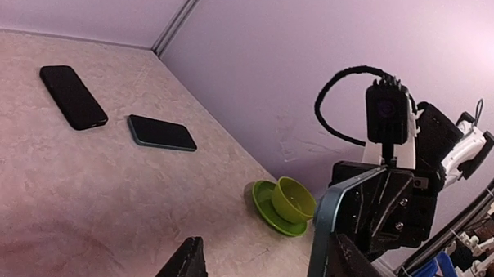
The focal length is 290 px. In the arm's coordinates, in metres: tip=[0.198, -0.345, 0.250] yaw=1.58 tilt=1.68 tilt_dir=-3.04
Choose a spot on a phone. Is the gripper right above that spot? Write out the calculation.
Phone: at (83, 111)
Going straight down, the gripper lands: below the image
Offset right in the image ≈ -0.196 m
Offset up in the image ≈ 0.310 m
Image right, in the arm's axes = (cos(yaw), sin(yaw)) = (cos(1.58), sin(1.58)) = (-0.009, 1.000)
Image up, in the arm's axes = (-sin(yaw), cos(yaw)) = (-1.000, -0.009)
Move = offset right · image right + offset up · image up = -0.196 · (-0.009, 1.000) + 0.310 · (-1.000, -0.009) = (-0.308, -0.199) m
Target = tip + move = (0.198, -0.345) + (-0.308, -0.199) = (-0.110, -0.544) m
Distance to move = √((-0.308)² + (-0.199)²) = 0.367 m
Lined up (within 0.02 m)? 0.367 ≥ 0.02, so no
